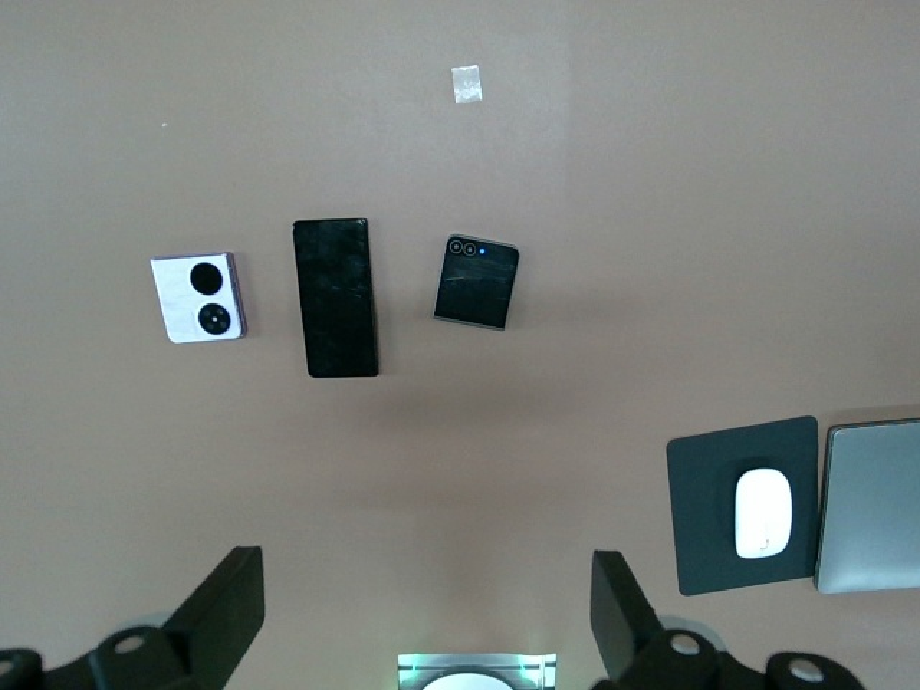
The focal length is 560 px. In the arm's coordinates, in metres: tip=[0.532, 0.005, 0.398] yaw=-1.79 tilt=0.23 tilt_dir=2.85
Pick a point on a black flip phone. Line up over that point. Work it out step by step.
Black flip phone: pixel (331, 247)
Going straight down, the gripper lands at: (459, 288)
Offset right in the image ≈ -0.121 m
Offset up in the image ≈ 0.042 m
Image right, in the arm's axes = (cos(yaw), sin(yaw)) = (cos(-1.79), sin(-1.79)) = (-0.217, -0.976)
Image up, in the arm's axes = (-sin(yaw), cos(yaw)) = (0.976, -0.217)
Move = offset right × image right + offset up × image up = -0.121 × (-0.217, -0.976) + 0.042 × (0.976, -0.217) = (0.067, 0.109) m
New position = tip + move = (0.532, 0.005) + (0.067, 0.109) = (0.599, 0.114) m
Distance to move = √(0.067² + 0.109²) = 0.128 m
Lined up already (within 0.02 m)? 0.128 ≥ 0.02, so no
